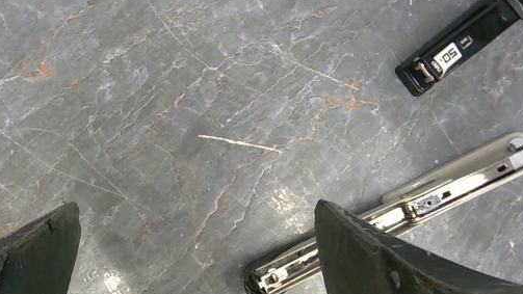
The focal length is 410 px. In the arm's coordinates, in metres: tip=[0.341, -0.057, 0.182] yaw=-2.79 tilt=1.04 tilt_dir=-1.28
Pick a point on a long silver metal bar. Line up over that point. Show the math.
Long silver metal bar: pixel (499, 162)
Going straight down, the gripper lands at: (177, 223)
Offset right in the picture ≈ 0.260 m
Offset up in the picture ≈ 0.046 m
Picture right, in the arm's axes = (cos(yaw), sin(yaw)) = (cos(-2.79), sin(-2.79)) = (-0.939, -0.344)
Picture up, in the arm's axes = (-sin(yaw), cos(yaw)) = (0.344, -0.939)
Move = offset right × picture right + offset up × picture up = 0.260 × (-0.939, -0.344) + 0.046 × (0.344, -0.939) = (-0.228, -0.133) m
Target = tip + move = (0.341, -0.057) + (-0.228, -0.133) = (0.113, -0.190) m
Length of the move = √((-0.228)² + (-0.133)²) = 0.264 m
Lined up before moving (within 0.02 m)? 0.264 ≥ 0.02, so no
